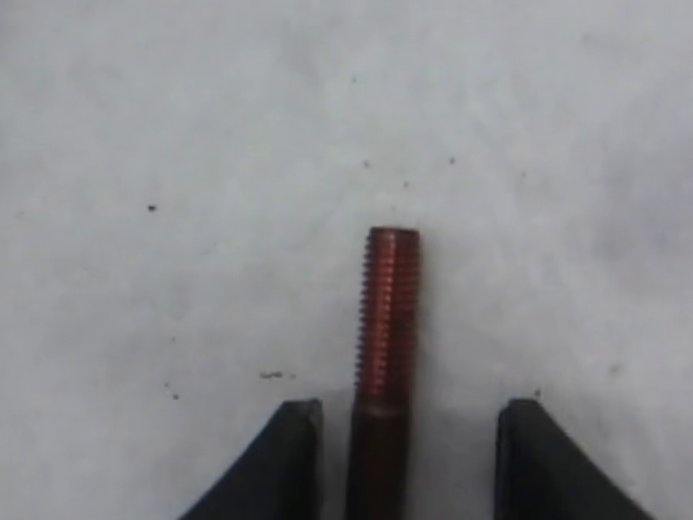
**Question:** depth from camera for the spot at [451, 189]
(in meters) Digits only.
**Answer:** 0.124

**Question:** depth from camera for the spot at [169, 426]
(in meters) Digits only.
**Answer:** 0.136

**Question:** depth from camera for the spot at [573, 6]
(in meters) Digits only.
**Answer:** 0.119

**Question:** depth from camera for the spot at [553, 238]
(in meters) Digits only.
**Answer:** 0.122

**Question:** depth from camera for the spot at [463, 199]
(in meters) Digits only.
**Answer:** 0.124

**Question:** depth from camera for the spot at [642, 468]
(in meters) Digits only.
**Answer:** 0.123

